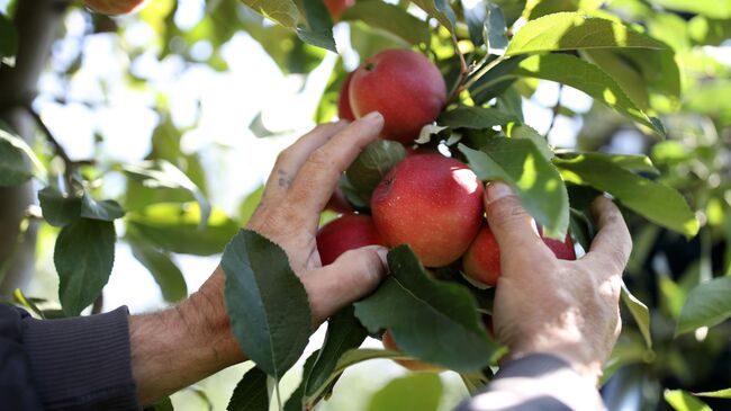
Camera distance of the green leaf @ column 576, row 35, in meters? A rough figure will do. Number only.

0.80

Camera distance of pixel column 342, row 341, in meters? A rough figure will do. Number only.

0.75

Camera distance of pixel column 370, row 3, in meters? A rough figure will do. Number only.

0.93

